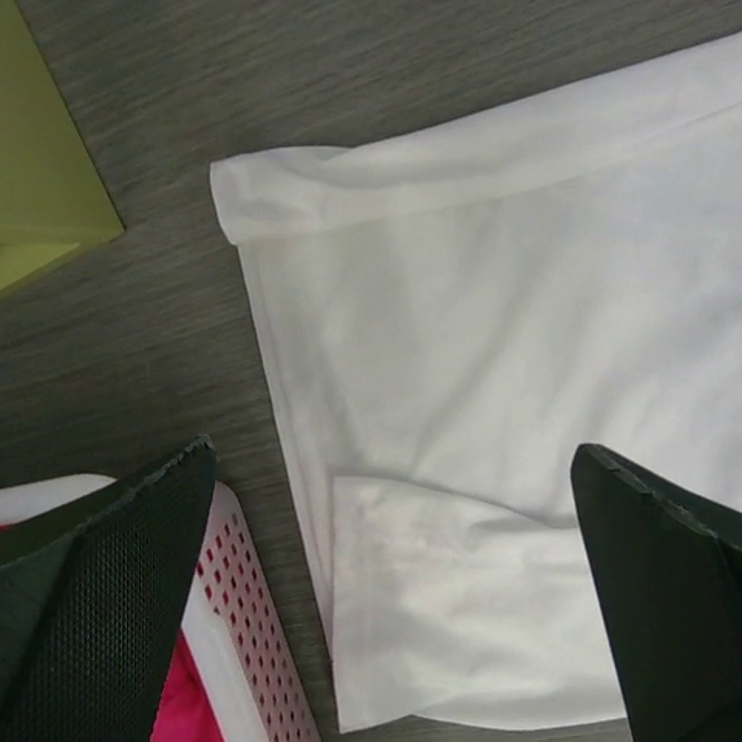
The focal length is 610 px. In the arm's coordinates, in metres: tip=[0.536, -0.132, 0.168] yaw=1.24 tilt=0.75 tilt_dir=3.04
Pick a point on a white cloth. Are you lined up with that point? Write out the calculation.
White cloth: pixel (646, 258)
Spot straight below the gripper: (464, 368)
Offset right in the image ≈ 0.078 m
Offset up in the image ≈ 0.050 m
Image right, in the arm's axes = (cos(yaw), sin(yaw)) = (cos(1.24), sin(1.24)) = (0.325, 0.946)
Image up, in the arm's axes = (-sin(yaw), cos(yaw)) = (-0.946, 0.325)
Move = offset right × image right + offset up × image up = 0.078 × (0.325, 0.946) + 0.050 × (-0.946, 0.325) = (-0.022, 0.090) m
Target = tip + move = (0.536, -0.132) + (-0.022, 0.090) = (0.514, -0.042) m
Length of the move = √((-0.022)² + 0.090²) = 0.093 m
Lined up (within 0.02 m)? 0.093 ≥ 0.02, so no
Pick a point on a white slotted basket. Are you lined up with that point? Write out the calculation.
White slotted basket: pixel (220, 633)
Spot straight below the gripper: (464, 368)
Offset right in the image ≈ -0.077 m
Offset up in the image ≈ -0.087 m
Image right, in the arm's axes = (cos(yaw), sin(yaw)) = (cos(1.24), sin(1.24)) = (0.325, 0.946)
Image up, in the arm's axes = (-sin(yaw), cos(yaw)) = (-0.946, 0.325)
Move = offset right × image right + offset up × image up = -0.077 × (0.325, 0.946) + (-0.087) × (-0.946, 0.325) = (0.057, -0.101) m
Target = tip + move = (0.536, -0.132) + (0.057, -0.101) = (0.593, -0.233) m
Length of the move = √(0.057² + (-0.101)²) = 0.116 m
Lined up (within 0.02 m)? 0.116 ≥ 0.02, so no
